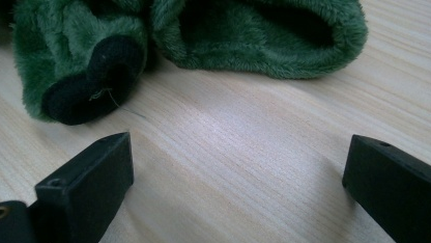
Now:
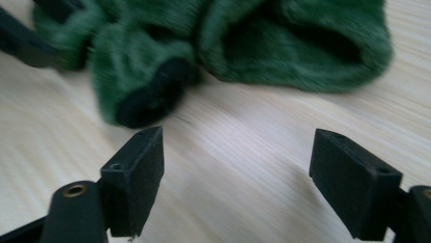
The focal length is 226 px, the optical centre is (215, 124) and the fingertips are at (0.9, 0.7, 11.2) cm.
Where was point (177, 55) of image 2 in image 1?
[121, 33]
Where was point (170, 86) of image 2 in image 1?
[114, 72]
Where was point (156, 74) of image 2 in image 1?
[94, 56]
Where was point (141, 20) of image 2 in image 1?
out of view
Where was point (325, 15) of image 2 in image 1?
out of view
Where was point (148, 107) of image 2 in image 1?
[89, 98]
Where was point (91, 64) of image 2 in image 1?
[13, 44]
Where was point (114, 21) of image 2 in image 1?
out of view
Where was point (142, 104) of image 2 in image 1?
[80, 94]
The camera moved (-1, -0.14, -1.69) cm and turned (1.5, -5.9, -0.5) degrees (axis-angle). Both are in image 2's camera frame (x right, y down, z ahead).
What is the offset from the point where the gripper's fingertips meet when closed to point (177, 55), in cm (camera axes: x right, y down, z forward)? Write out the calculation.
Match in image 1: (121, 33)
Lens distortion: small
Corrected for the turn = (121, 33) rotated by (-1.5, 5.9, 0.5) degrees = (149, 42)
Disparity in x = 149 - 177 = -28 px
Pixels from centre = 149 - 215 = -66 px
Depth = (focal length · move right - pixels from centre · move ahead) / disparity = (226 · (-1) - (-66) · (-1.69)) / (-28) = (-226 - 111.54) / (-28) = -337.54 / (-28) = 12.1 cm
Right of the camera = (x - centre x) · depth / focal length = (177 - 215) · 12.1 / 226 = -2.0 cm
Down from the camera = (y - centre y) · depth / focal length = (55 - 124) · 12.1 / 226 = -3.7 cm
Offset = (right, down, depth) - fingertips = (-2.0, -3.7, 12.1) - (0.9, 0.7, 11.2) = (-2.9, -4.4, 0.9) cm
Would the fingertips close on that exact spot? no
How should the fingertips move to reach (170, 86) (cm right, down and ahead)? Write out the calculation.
Match in image 1: (114, 72)
Lens distortion: small
Corrected for the turn = (114, 72) rotated by (-1.5, 5.9, 0.5) degrees = (142, 79)
Disparity in x = 142 - 170 = -28 px
Pixels from centre = 142 - 215 = -73 px
Depth = (focal length · move right - pixels from centre · move ahead) / disparity = (226 · (-1) - (-73) · (-1.69)) / (-28) = (-226 - 123.37) / (-28) = -349.37 / (-28) = 12.5 cm
Right of the camera = (x - centre x) · depth / focal length = (170 - 215) · 12.5 / 226 = -2.5 cm
Down from the camera = (y - centre y) · depth / focal length = (86 - 124) · 12.5 / 226 = -2.1 cm
Offset = (right, down, depth) - fingertips = (-2.5, -2.1, 12.5) - (0.9, 0.7, 11.2) = (-3.4, -2.8, 1.3) cm
Would the fingertips close on that exact spot? no
